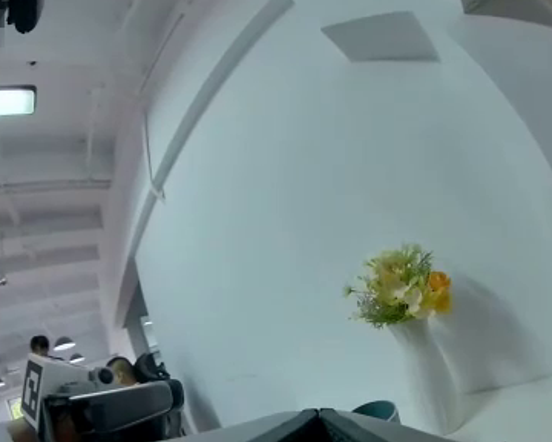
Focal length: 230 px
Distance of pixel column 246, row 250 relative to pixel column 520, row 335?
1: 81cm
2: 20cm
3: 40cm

1

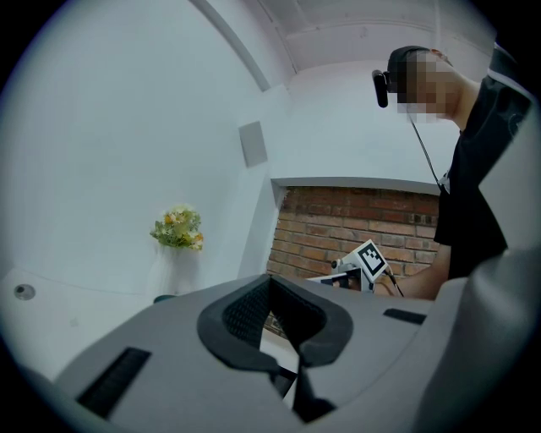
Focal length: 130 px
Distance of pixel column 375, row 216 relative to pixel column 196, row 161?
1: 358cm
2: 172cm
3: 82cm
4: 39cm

3

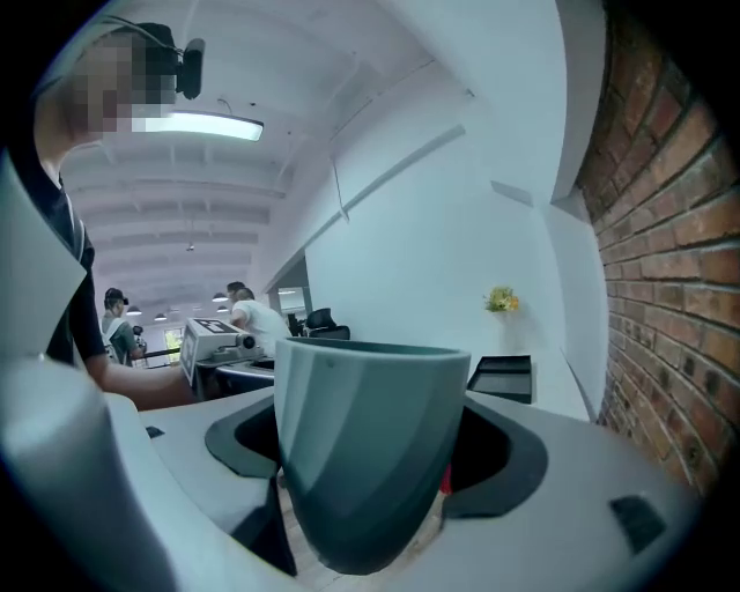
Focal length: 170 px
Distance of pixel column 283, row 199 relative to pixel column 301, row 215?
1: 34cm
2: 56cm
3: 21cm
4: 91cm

4

